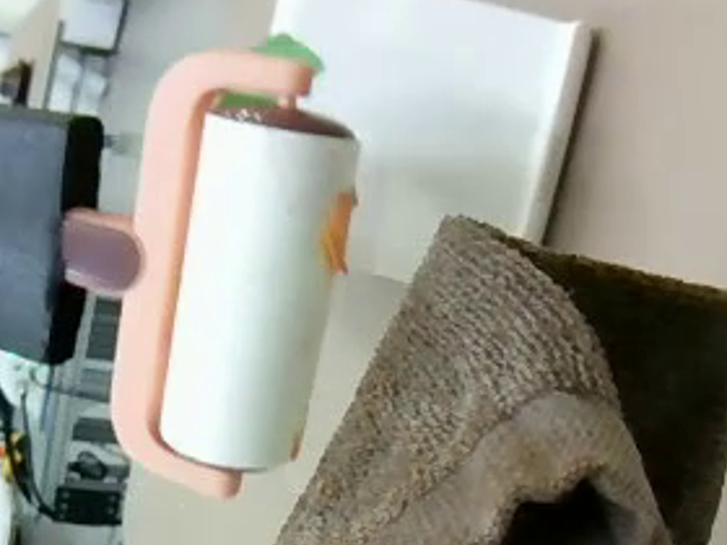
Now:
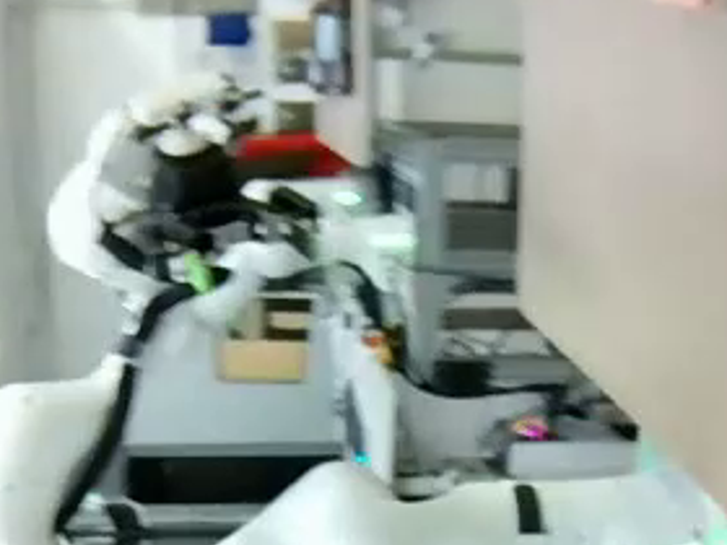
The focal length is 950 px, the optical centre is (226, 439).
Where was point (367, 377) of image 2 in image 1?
out of view
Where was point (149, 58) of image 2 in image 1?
out of view
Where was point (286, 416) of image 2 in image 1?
out of view
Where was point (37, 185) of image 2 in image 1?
out of view
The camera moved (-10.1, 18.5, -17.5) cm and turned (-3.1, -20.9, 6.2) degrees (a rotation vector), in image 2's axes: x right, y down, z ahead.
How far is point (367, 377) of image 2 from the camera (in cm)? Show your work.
In image 1: out of view, so can't triangulate
Depth ≈ 259.0 cm
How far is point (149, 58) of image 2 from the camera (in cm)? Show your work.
In image 1: out of view, so can't triangulate
Depth ≈ 551.6 cm
